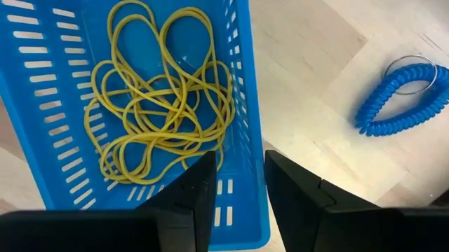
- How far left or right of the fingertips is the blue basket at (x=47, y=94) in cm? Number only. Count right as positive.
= -10.3
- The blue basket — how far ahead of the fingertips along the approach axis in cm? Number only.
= 2.1
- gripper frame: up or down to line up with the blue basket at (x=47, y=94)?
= up
